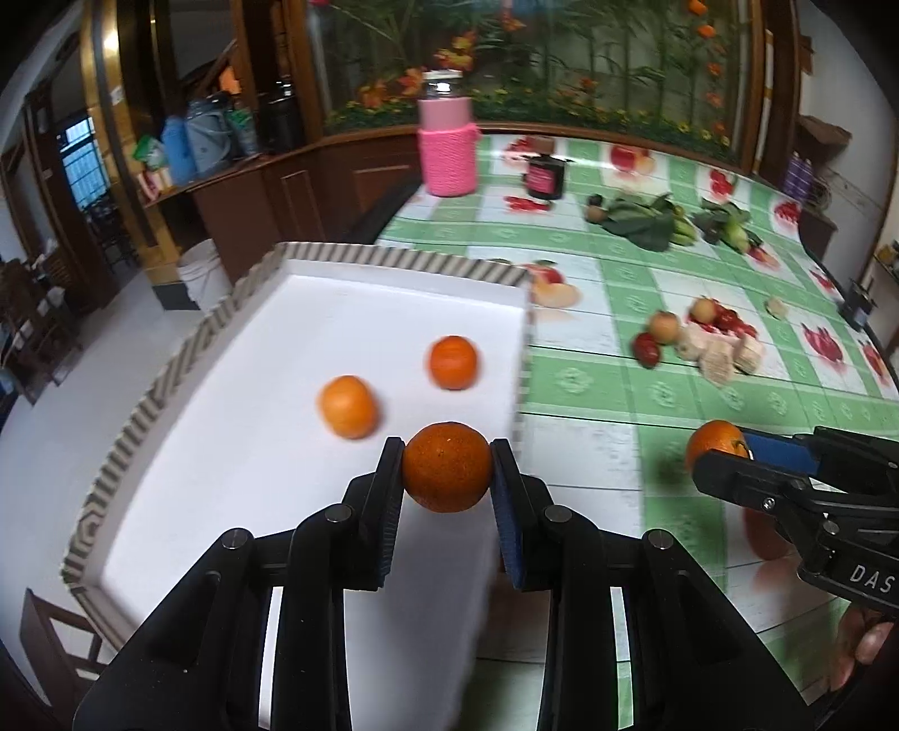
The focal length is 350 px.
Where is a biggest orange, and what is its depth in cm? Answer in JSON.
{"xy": [448, 463], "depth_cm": 10.3}
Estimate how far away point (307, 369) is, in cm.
22.6
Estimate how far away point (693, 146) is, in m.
0.909
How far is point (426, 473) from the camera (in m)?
0.102
